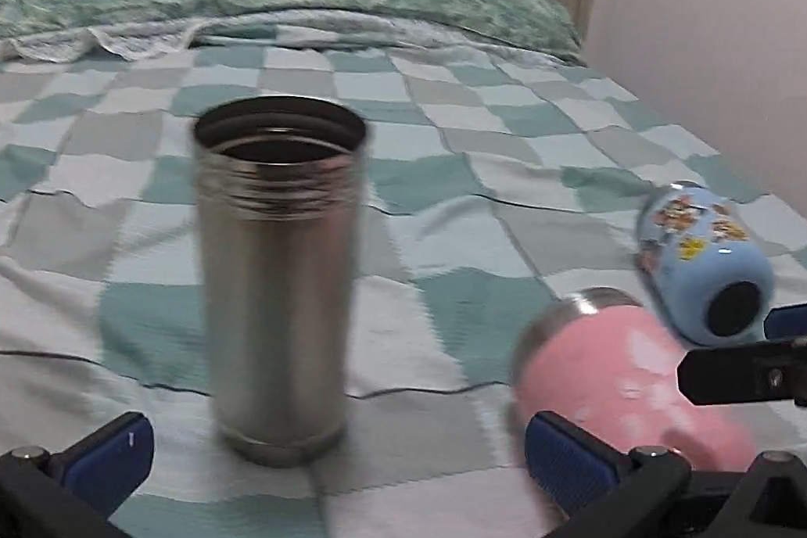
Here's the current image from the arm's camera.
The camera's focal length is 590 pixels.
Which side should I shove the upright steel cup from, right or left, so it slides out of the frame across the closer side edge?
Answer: right
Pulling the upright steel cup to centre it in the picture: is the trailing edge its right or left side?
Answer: left
